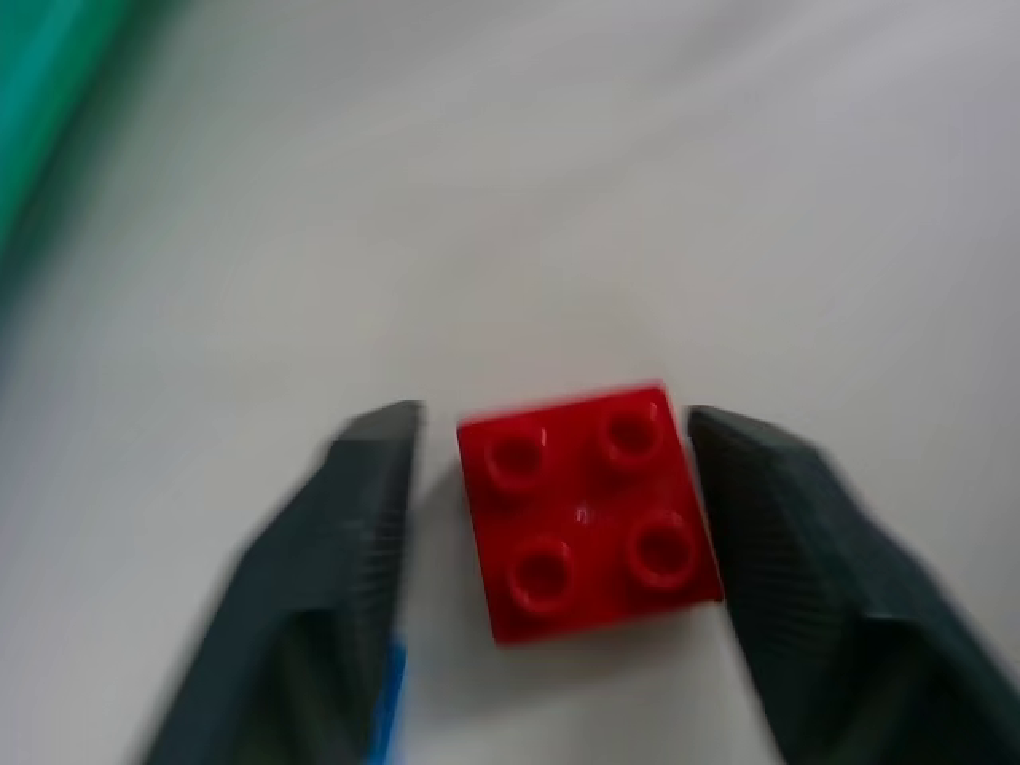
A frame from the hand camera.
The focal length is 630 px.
1. Width across the red block, please. (in cm) Round it. Tell me briefly.
About 3 centimetres, judging by the image.
